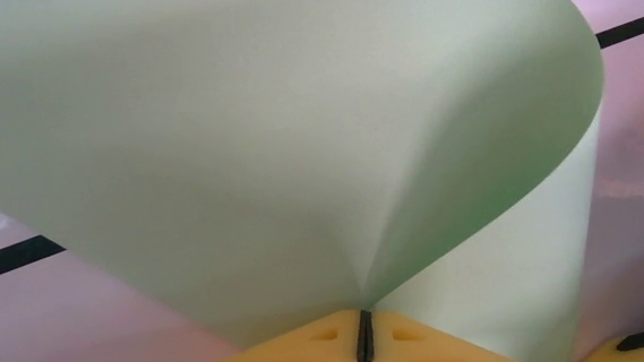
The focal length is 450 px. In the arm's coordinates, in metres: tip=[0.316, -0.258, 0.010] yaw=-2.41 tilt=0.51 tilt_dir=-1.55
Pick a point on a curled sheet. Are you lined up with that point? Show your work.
Curled sheet: at (288, 110)
Spot straight below the gripper: (366, 331)
Offset right in the image ≈ -0.015 m
Offset up in the image ≈ 0.046 m
Image right, in the arm's axes = (cos(yaw), sin(yaw)) = (cos(-2.41), sin(-2.41)) = (-0.744, -0.668)
Image up, in the arm's axes = (-sin(yaw), cos(yaw)) = (0.668, -0.744)
Move = offset right · image right + offset up · image up = -0.015 · (-0.744, -0.668) + 0.046 · (0.668, -0.744) = (0.042, -0.024) m
New position = tip + move = (0.316, -0.258) + (0.042, -0.024) = (0.358, -0.282) m
Distance to move = √(0.042² + (-0.024)²) = 0.048 m
Lined up (within 0.02 m)? 0.048 ≥ 0.02, so no
